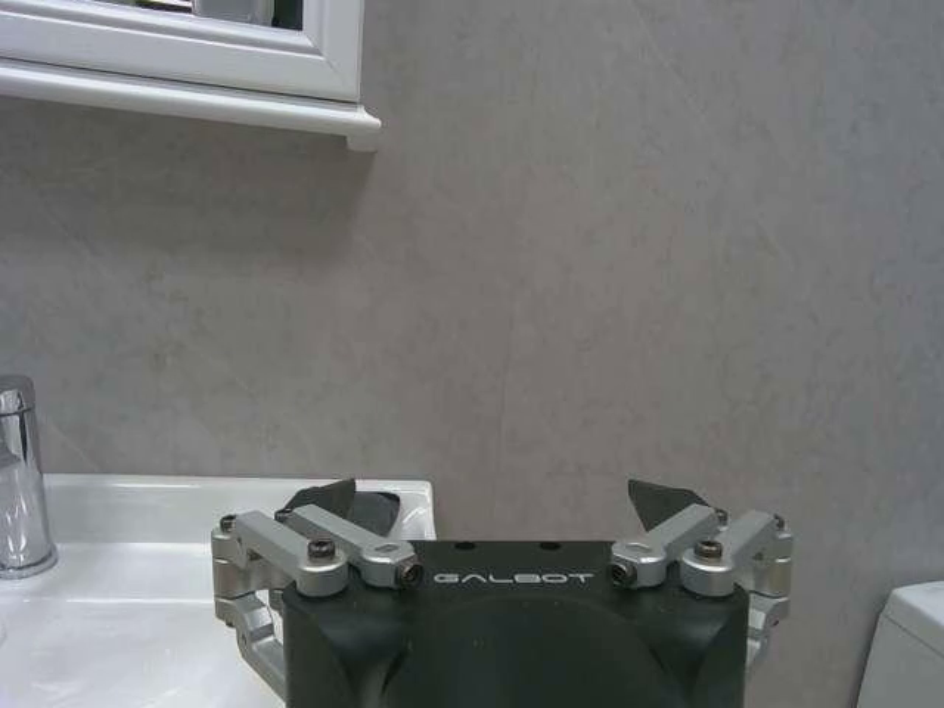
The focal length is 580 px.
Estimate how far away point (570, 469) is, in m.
0.72
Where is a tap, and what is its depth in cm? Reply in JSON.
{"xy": [27, 549], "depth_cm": 54.7}
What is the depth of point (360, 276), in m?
0.62
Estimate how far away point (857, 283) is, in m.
0.73
